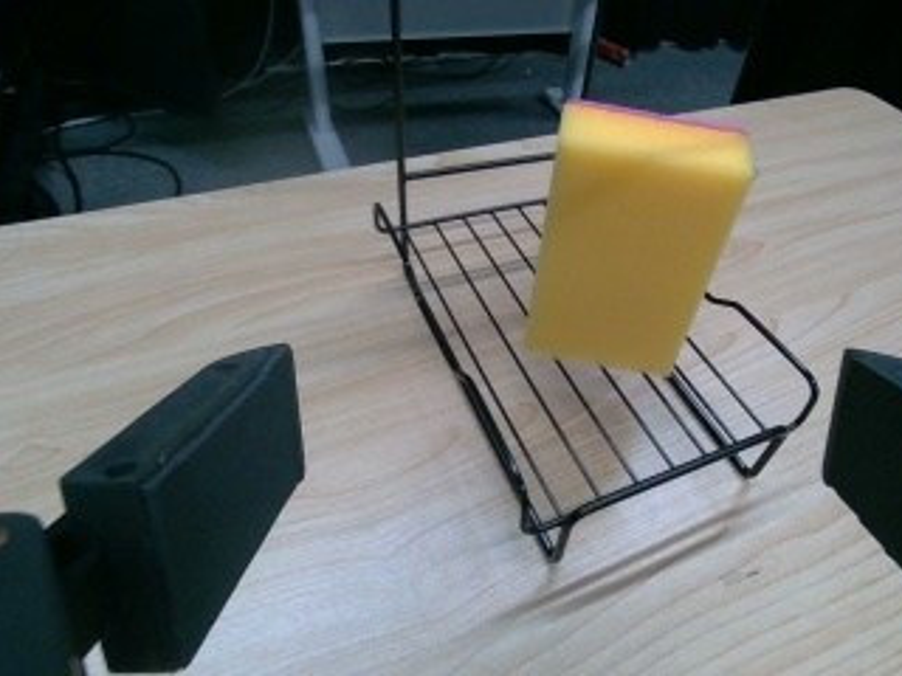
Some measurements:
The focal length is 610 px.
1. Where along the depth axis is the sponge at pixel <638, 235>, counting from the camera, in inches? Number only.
9.0
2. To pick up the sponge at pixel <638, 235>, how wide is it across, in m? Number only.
0.068
